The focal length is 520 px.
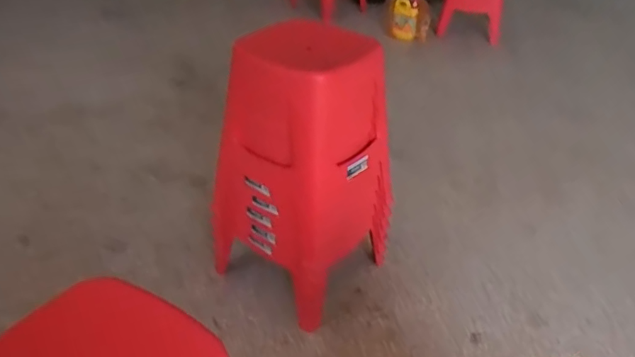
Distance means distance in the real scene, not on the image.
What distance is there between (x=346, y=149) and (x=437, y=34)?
5.750 feet

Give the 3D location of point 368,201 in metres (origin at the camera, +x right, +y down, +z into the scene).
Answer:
(0.129, 0.058, 1.317)

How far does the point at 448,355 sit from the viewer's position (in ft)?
4.353

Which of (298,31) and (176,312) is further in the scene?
(298,31)

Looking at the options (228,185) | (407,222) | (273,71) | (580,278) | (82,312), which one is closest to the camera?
(82,312)

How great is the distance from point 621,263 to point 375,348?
0.792 meters

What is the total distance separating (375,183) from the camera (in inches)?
51.91

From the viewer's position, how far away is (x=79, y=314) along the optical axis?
71.3 cm

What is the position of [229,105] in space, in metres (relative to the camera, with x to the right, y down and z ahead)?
(-0.198, -0.164, 1.185)

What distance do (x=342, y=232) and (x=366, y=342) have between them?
1.002 feet

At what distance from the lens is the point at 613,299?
1.457 meters

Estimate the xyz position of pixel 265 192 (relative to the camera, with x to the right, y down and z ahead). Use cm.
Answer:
(-12.3, 3.3, 124.1)

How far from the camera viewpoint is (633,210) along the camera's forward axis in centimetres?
170.3

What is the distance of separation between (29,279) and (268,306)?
74.5cm

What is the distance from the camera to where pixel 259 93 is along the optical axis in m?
1.130

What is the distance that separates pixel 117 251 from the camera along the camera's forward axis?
1.640 m

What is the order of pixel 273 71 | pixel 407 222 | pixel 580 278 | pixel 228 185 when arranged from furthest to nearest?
pixel 407 222 > pixel 580 278 > pixel 228 185 > pixel 273 71

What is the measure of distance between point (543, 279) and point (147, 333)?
46.98 inches

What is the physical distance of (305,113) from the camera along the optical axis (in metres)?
1.121

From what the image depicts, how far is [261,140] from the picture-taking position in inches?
47.69

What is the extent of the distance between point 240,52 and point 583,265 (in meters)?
1.175

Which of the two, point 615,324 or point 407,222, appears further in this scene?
point 407,222

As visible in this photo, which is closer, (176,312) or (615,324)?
(176,312)
